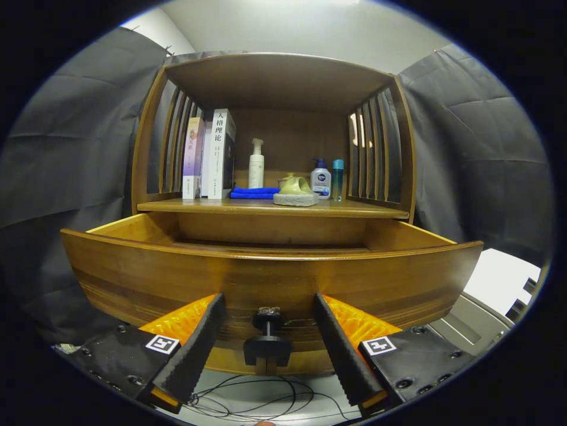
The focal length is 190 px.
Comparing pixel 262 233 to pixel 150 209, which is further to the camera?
pixel 262 233

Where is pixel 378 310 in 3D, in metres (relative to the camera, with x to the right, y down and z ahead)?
(0.092, 0.106, 0.147)

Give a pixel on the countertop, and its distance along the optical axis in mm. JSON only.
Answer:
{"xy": [188, 206], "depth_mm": 303}

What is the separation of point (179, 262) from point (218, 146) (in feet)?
1.26

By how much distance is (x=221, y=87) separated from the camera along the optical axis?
42.2 cm

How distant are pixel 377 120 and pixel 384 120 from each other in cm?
6.6

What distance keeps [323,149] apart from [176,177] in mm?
487

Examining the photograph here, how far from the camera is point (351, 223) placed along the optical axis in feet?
1.52

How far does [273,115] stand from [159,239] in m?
0.58

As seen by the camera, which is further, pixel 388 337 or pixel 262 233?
pixel 262 233

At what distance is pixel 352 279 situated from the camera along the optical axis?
5.50 inches

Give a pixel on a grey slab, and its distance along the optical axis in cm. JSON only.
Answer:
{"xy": [295, 200], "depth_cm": 33.5}

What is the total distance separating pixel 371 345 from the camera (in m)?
0.06

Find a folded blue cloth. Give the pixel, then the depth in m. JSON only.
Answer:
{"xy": [254, 191], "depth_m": 0.490}

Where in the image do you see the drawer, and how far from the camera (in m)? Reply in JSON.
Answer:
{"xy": [270, 278], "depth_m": 0.136}

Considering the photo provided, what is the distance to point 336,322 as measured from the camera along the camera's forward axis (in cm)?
9.7

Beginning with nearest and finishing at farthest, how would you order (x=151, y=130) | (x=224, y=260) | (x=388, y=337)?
1. (x=388, y=337)
2. (x=224, y=260)
3. (x=151, y=130)

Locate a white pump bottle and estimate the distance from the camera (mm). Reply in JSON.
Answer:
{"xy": [256, 164], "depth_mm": 536}

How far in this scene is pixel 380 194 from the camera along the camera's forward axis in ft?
1.48

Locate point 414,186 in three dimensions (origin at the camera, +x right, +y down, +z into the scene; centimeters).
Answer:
(24.9, -6.0, 30.2)

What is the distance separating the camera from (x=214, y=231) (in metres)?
0.45

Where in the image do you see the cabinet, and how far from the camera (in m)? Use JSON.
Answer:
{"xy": [273, 136], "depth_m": 0.624}

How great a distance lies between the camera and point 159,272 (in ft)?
0.44
